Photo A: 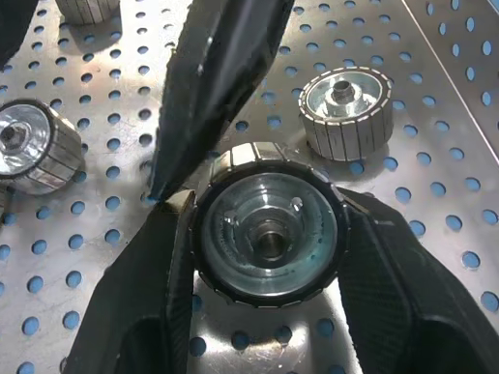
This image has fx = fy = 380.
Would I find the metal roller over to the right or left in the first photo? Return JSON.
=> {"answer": "right"}
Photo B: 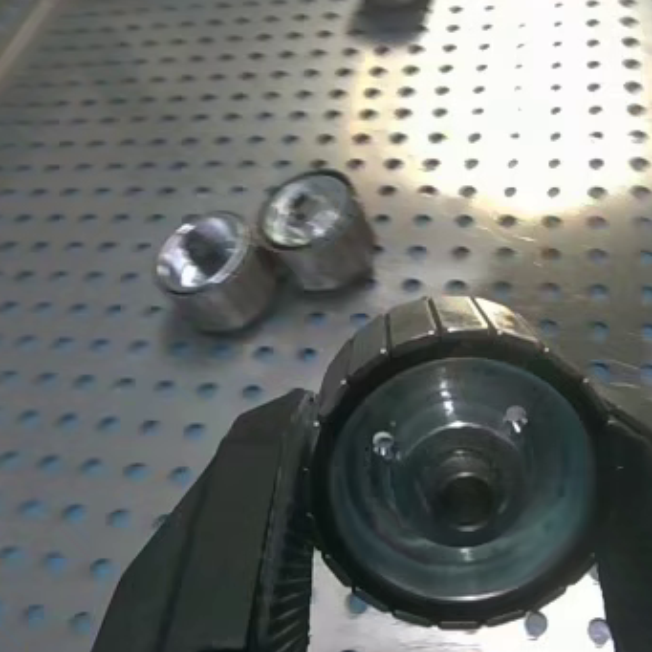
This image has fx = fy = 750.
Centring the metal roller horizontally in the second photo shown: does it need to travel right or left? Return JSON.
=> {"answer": "right"}
